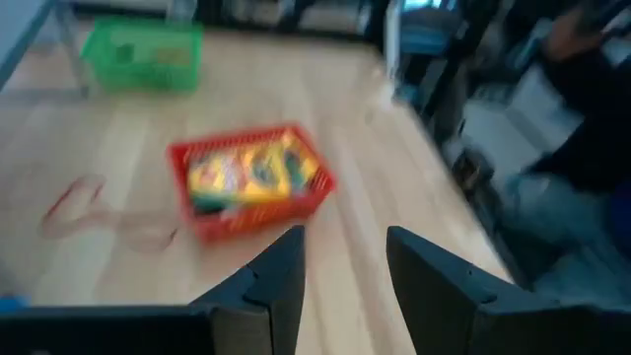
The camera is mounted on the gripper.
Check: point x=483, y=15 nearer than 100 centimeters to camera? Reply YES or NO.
YES.
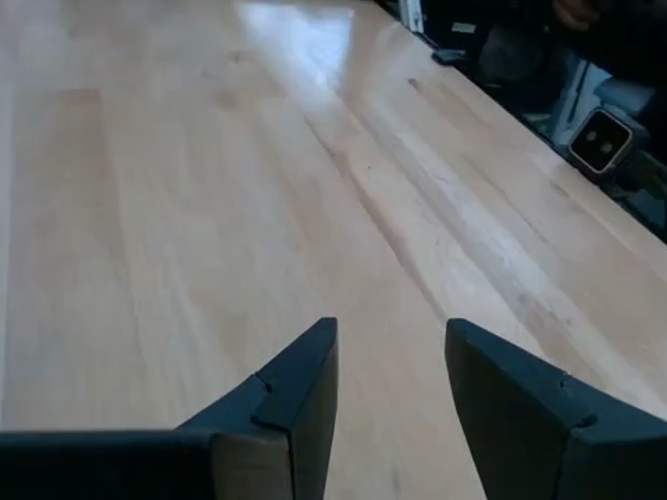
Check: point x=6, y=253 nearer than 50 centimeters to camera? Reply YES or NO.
YES.
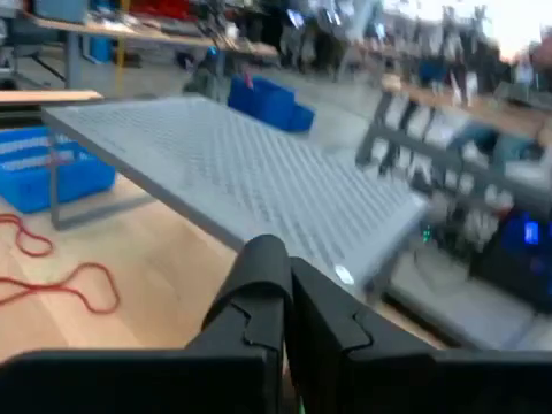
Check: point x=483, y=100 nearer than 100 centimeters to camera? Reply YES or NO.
NO.
